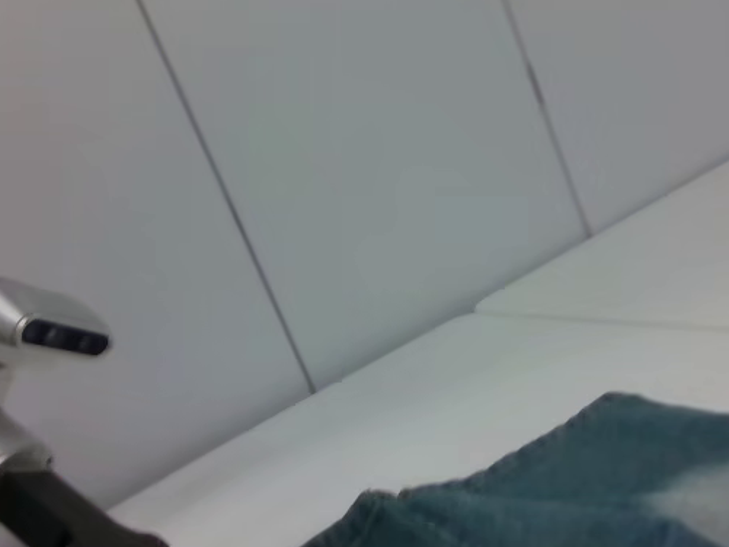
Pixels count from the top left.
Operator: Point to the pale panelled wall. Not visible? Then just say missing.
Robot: 386,136
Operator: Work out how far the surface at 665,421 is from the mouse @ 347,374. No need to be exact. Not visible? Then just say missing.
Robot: missing
